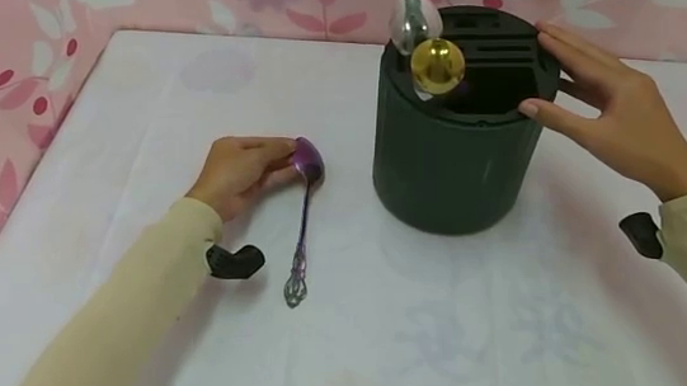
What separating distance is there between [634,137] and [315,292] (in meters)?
0.33

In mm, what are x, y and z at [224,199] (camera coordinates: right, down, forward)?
(-112, 6, 565)

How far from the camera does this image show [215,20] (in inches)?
30.60

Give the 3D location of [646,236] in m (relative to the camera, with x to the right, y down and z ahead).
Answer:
(0.240, 0.037, 0.488)

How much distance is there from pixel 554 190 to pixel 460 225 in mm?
131

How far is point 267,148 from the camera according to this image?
0.62m

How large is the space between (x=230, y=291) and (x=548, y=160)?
0.37m

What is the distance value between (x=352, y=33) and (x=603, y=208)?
38.5cm

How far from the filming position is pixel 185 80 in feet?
2.46

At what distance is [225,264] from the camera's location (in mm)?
543

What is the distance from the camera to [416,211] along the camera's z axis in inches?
23.96

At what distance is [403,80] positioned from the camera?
18.34 inches

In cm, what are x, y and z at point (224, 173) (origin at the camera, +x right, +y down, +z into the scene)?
(-11.5, -2.1, 57.7)

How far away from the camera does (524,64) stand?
0.48m

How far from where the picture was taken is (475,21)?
51.2 centimetres

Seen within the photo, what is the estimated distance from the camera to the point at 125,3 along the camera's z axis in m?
0.76

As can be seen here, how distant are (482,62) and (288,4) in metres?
0.35
